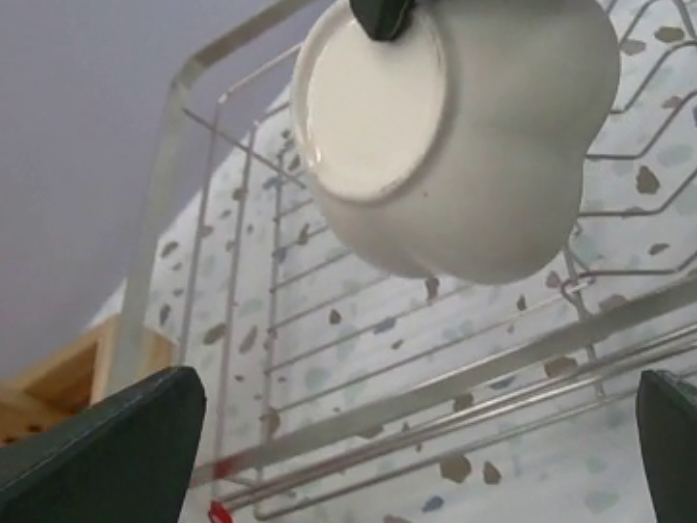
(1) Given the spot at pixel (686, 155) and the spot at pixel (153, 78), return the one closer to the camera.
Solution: the spot at pixel (686, 155)
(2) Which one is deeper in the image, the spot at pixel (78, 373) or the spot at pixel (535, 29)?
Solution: the spot at pixel (78, 373)
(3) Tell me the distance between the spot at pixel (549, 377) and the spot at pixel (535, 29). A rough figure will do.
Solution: ~22 centimetres
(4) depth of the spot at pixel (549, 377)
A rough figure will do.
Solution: ~36 centimetres
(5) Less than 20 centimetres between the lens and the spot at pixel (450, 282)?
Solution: no
